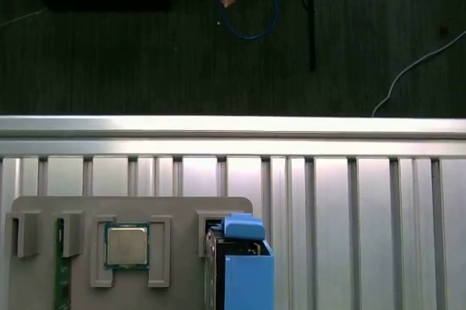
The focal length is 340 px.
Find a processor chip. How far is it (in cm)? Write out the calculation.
Position in the image: (127, 241)
Edges: (126, 225), (126, 267)
Span in the image = 267 - 225 = 42 px
Actual span ~ 3.4 cm
Depth = focal length * actual span / span in the image = 340 * 3.4 / 42 = 27.5 cm
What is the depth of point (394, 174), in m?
0.310
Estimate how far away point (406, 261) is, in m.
0.302
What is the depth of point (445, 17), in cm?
120.2
